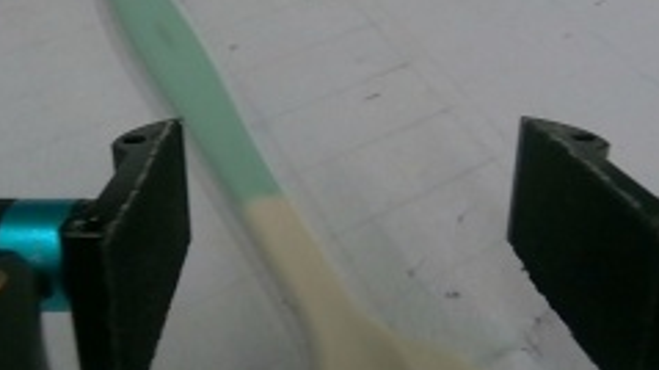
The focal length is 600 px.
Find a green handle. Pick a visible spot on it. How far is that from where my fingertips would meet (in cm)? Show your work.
Where the fingertips would meet: at (336, 175), depth ≈ 11.2 cm
Green handle: at (161, 37), depth ≈ 17.6 cm
Forward = object depth - fingertip depth = 17.6 - 11.2 = 6.4 cm
Right of the fingertips ≈ -4.6 cm
Down from the fingertips ≈ -3.7 cm
Straight-line distance = sqrt(forward^2 + right^2 + down^2) = sqrt(6.4^2 + (-4.6)^2 + (-3.7)^2) = 8.7 cm
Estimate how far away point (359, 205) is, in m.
0.15
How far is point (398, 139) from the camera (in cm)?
15.8
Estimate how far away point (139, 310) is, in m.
0.08
